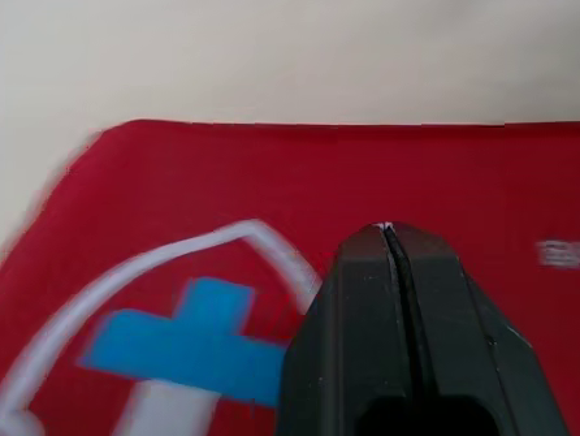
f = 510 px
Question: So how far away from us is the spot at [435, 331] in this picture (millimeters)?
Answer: 61 mm from the camera.

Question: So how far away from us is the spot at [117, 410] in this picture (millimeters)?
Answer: 108 mm from the camera.

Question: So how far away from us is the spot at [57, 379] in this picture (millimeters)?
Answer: 116 mm from the camera.

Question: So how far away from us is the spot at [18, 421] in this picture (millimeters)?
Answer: 113 mm from the camera.

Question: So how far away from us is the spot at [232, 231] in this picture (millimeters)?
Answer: 132 mm from the camera.

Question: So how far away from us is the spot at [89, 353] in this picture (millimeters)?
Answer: 118 mm from the camera.

